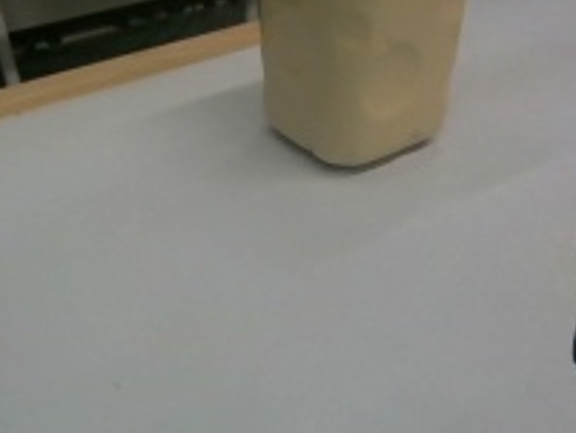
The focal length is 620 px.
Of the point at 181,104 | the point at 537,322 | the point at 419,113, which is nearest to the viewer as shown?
the point at 537,322

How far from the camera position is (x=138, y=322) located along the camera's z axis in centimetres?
24.8

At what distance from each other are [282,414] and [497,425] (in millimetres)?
71

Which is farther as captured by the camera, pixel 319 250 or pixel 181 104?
pixel 181 104

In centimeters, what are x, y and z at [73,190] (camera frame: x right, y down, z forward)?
(-11.6, -1.4, 32.5)

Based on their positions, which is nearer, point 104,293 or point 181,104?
point 104,293

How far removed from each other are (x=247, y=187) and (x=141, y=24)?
1.880m

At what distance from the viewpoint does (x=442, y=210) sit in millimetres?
309

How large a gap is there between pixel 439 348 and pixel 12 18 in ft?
5.457

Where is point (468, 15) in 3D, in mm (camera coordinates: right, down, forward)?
(143, -162, 521)

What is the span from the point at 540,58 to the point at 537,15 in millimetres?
87

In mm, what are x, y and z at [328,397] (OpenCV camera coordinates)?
(13, 63, 221)

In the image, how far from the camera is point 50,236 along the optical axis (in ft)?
0.961

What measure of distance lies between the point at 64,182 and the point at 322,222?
14.4cm

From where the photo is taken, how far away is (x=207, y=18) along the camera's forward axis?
2.124m

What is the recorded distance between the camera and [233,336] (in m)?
0.243

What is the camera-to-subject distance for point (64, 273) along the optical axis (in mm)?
270

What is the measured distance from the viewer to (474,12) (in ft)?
1.722

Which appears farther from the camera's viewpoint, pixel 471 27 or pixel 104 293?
pixel 471 27

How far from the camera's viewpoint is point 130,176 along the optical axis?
335 mm

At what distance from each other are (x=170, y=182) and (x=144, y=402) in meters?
0.141

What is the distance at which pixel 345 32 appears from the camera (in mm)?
286

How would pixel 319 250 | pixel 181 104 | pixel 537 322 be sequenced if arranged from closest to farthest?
1. pixel 537 322
2. pixel 319 250
3. pixel 181 104
